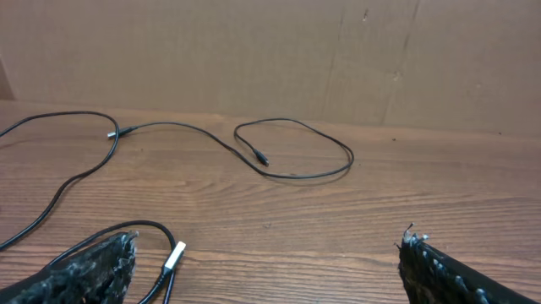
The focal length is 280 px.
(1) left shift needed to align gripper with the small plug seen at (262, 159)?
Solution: yes
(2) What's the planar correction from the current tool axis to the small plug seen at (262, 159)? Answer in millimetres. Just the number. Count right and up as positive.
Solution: (-15, -138)
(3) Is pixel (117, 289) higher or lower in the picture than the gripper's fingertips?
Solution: lower
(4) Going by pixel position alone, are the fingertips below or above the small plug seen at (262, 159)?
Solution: below
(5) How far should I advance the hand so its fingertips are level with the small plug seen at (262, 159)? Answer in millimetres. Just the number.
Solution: 334
